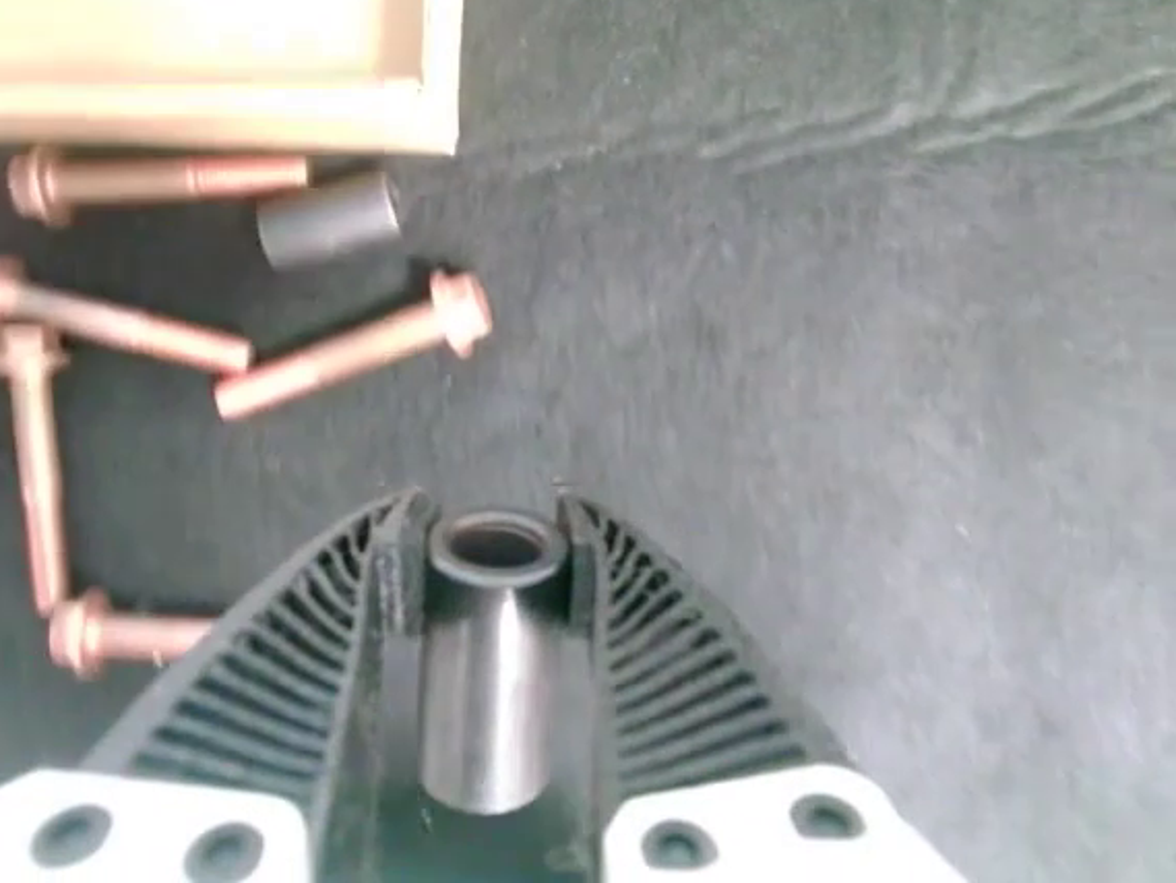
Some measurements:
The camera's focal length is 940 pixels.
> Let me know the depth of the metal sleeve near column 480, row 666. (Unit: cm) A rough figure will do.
Roughly 12 centimetres.
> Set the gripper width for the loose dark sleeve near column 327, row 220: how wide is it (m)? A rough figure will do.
Roughly 0.02 metres.
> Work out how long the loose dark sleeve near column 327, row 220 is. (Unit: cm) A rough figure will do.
Roughly 4 centimetres.
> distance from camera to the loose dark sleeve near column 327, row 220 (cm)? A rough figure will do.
Roughly 24 centimetres.
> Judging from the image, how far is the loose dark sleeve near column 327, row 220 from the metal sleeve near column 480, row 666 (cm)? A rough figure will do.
Roughly 15 centimetres.
